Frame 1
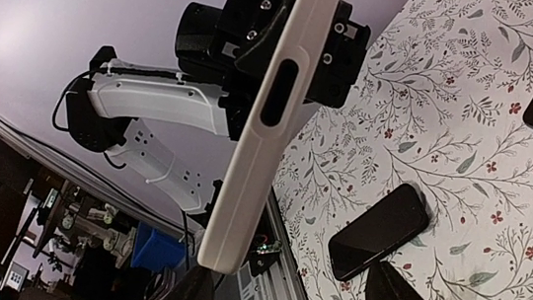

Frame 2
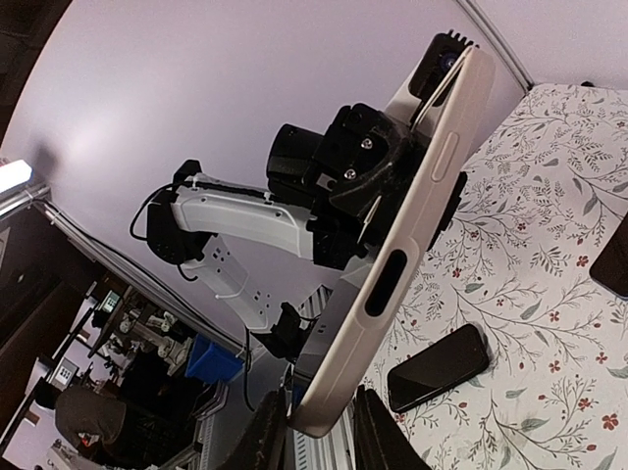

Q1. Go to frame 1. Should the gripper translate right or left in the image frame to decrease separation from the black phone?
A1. Right.

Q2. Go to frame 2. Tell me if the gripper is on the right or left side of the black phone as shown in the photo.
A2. Left.

